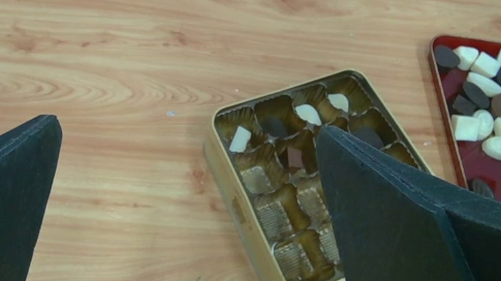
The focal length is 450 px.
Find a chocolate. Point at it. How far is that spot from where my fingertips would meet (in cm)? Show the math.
Where the fingertips would meet: pixel (187, 132), depth ~ 14.9 cm
Chocolate: pixel (472, 92), depth ~ 52.3 cm
Forward = object depth - fingertip depth = 52.3 - 14.9 = 37.4 cm
Right of the fingertips ~ 33.6 cm
Down from the fingertips ~ 0.0 cm
Total distance = sqrt(forward**2 + right**2 + down**2) = sqrt(37.4**2 + 33.6**2 + 0.0**2) = 50.3 cm
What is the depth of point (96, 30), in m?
0.549
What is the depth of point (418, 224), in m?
0.082
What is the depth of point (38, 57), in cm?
52.1
